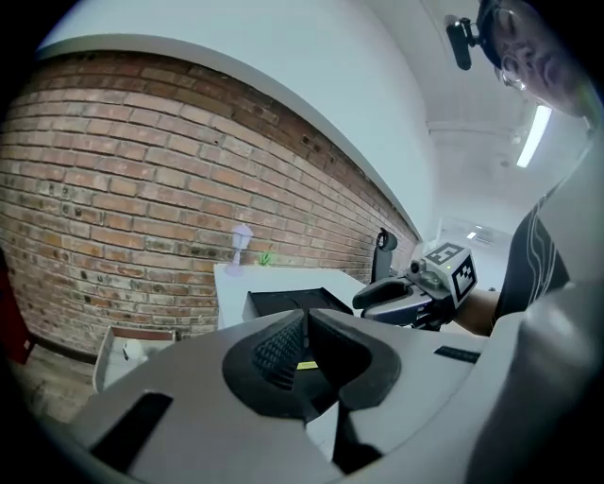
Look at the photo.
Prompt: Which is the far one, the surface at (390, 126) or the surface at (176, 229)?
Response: surface at (390, 126)

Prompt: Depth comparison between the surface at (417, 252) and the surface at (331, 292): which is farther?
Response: surface at (417, 252)

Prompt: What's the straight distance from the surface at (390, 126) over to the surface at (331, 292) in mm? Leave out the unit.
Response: 1103

